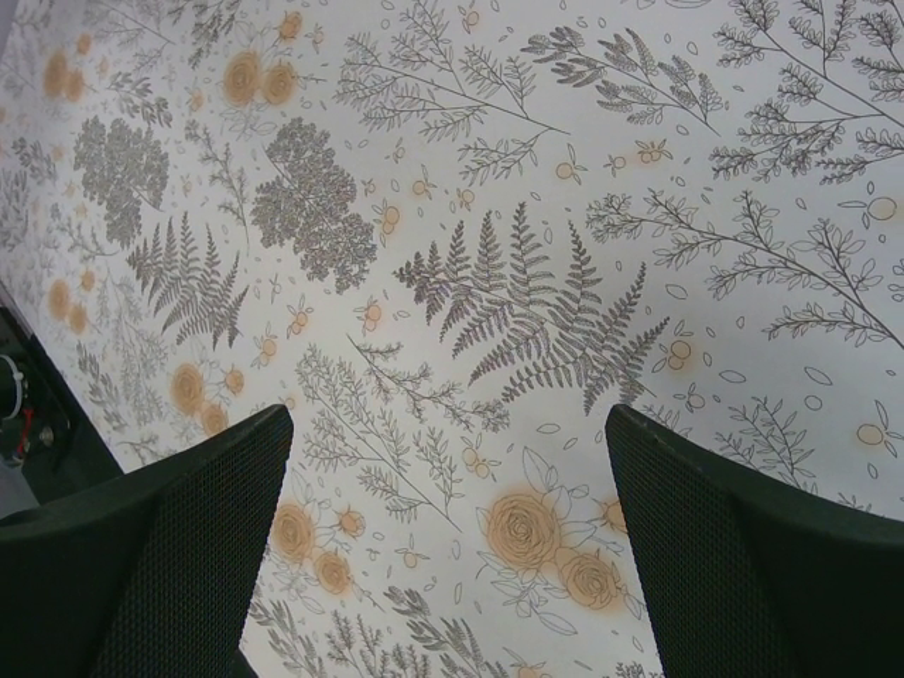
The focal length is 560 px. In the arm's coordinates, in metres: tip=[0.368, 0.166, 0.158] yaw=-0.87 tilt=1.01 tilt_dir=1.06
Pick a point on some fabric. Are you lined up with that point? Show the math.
Fabric: at (444, 226)
Going straight down, the gripper lands at: (594, 393)
Error right in the picture ≈ -0.085 m
Error up in the picture ≈ 0.094 m
Picture right, in the arm's axes = (cos(yaw), sin(yaw)) = (cos(-0.87), sin(-0.87)) = (0.645, -0.764)
Picture up, in the arm's axes = (-sin(yaw), cos(yaw)) = (0.764, 0.645)
Move = error right × picture right + error up × picture up = -0.085 × (0.645, -0.764) + 0.094 × (0.764, 0.645) = (0.017, 0.126) m
Target = tip + move = (0.368, 0.166) + (0.017, 0.126) = (0.385, 0.292) m
Length of the move = √(0.017² + 0.126²) = 0.127 m
Lined up (within 0.02 m)? 0.127 ≥ 0.02, so no
